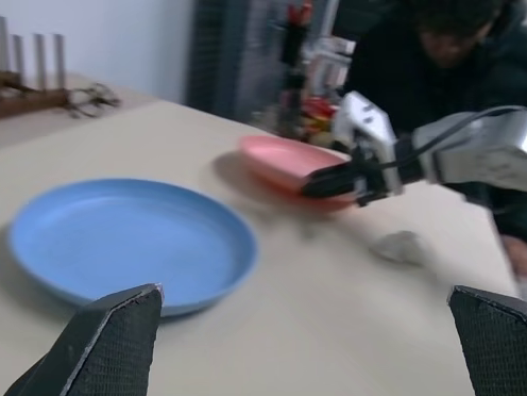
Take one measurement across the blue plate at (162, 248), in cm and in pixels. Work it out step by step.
Real size ≈ 18.6 cm
Opposite edges: (10, 229), (255, 260)
Size in pixels = √((255 − 10)² + (260 − 229)²) = 247 px
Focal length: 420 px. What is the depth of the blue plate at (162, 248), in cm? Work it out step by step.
Distance = focal length × real size / size in pixels = 420 × 18.6 / 247 = 31.6 cm
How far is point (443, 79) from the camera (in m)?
0.861
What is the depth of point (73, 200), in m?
0.377
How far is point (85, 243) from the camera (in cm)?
34.0
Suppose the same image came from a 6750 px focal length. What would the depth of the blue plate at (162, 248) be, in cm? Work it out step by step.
Distance = focal length × real size / size in pixels = 6750 × 18.6 / 247 = 508.3 cm
